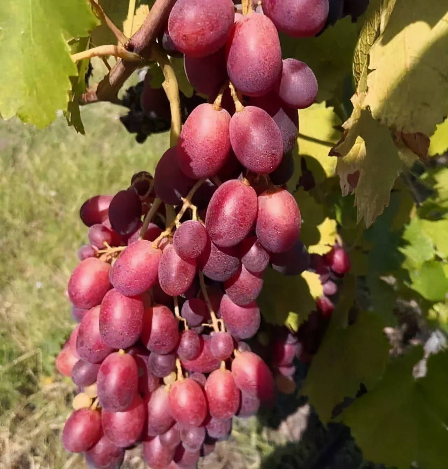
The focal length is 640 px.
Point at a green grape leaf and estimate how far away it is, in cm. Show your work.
Position in the image: (346, 363)
Opposite edges: (314, 407), (380, 317)
Size in the image = √((380 - 314)² + (407 - 317)²) = 112 px
True size ≈ 6.5 cm
Distance = focal length · true size / size in the image = 640 · 6.5 / 112 = 37.1 cm
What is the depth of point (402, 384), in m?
0.367
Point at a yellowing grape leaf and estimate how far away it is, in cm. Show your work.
Position in the image: (366, 161)
Opposite edges: (359, 94), (372, 222)
Size in the image = √((372 - 359)² + (222 - 94)²) = 129 px
True size ≈ 4.9 cm
Distance = focal length · true size / size in the image = 640 · 4.9 / 129 = 24.3 cm
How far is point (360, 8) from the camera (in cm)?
24.1
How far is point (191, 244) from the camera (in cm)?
23.8
